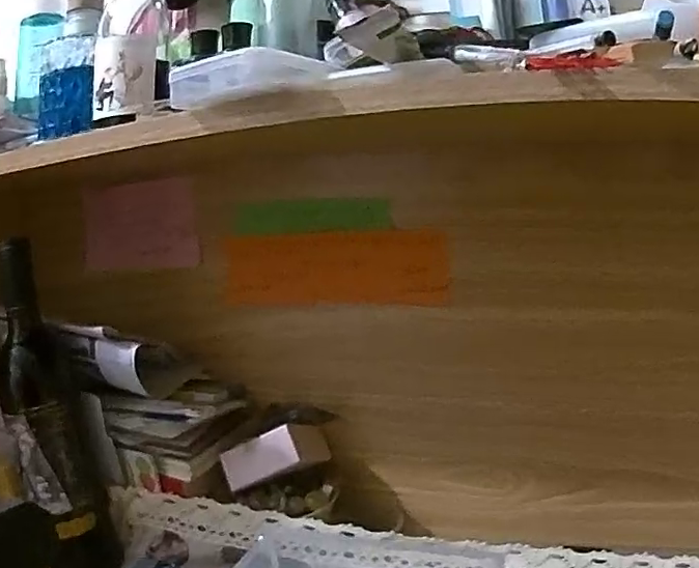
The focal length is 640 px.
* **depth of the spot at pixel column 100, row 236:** 0.645 meters
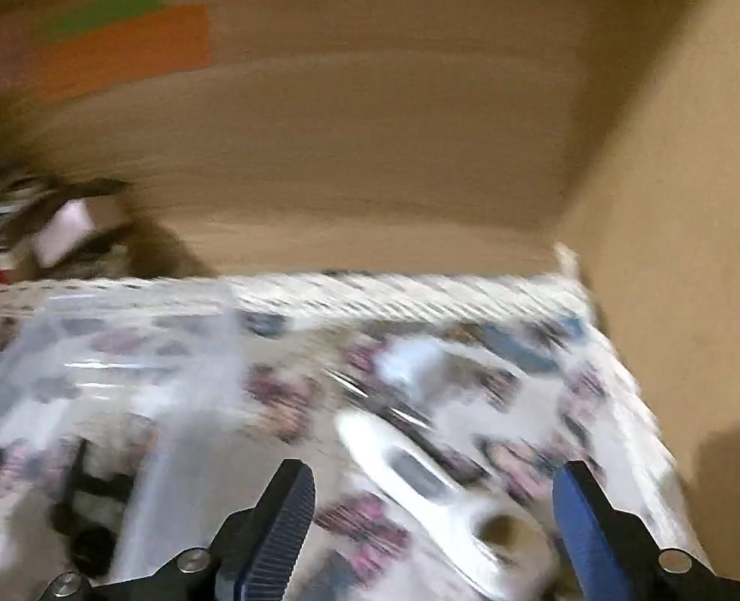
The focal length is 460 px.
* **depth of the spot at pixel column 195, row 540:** 0.217 meters
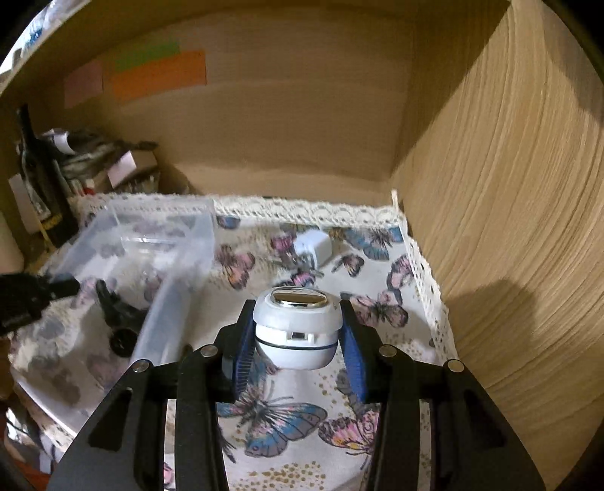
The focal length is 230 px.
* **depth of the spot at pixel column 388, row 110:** 0.297 meters
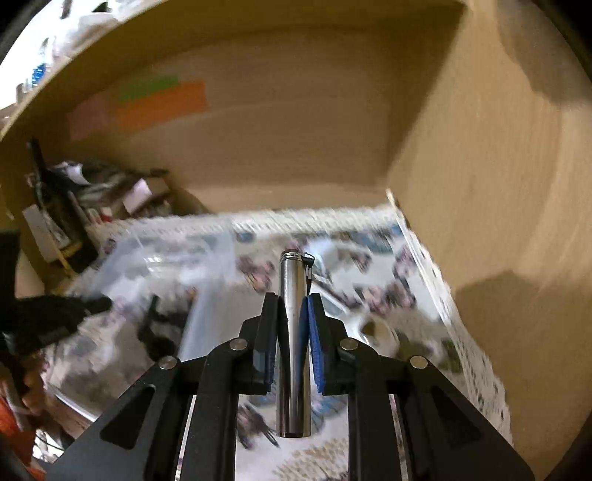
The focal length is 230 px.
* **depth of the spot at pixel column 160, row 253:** 0.339 meters
